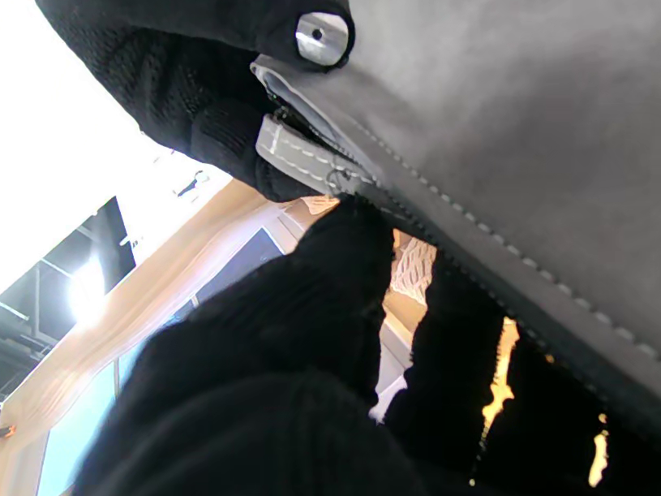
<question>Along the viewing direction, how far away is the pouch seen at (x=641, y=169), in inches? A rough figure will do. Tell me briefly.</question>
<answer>Estimated at 3 inches.</answer>
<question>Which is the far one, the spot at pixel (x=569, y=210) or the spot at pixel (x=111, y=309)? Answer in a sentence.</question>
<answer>The spot at pixel (x=111, y=309) is deeper.</answer>
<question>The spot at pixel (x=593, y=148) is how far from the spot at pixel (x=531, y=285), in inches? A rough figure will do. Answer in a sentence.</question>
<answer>My estimate is 1 inch.</answer>
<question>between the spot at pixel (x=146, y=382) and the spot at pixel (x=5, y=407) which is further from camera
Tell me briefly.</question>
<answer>The spot at pixel (x=5, y=407), by depth.</answer>
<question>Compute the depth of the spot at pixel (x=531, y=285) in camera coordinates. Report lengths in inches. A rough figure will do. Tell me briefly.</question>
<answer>Somewhere near 3 inches.</answer>
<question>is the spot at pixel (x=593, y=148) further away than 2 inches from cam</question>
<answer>Yes.</answer>
